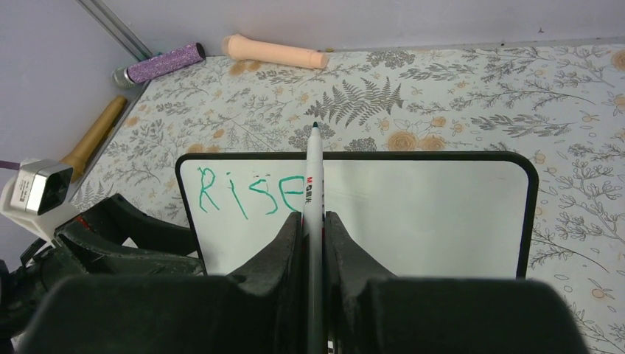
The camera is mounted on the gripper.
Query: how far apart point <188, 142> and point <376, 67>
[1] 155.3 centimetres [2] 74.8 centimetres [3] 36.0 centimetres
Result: [3] 36.0 centimetres
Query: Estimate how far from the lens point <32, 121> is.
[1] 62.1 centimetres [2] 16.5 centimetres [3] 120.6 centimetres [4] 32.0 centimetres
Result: [1] 62.1 centimetres
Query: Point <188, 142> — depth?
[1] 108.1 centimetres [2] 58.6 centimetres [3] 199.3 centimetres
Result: [2] 58.6 centimetres
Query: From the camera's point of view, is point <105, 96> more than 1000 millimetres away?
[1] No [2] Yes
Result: [1] No
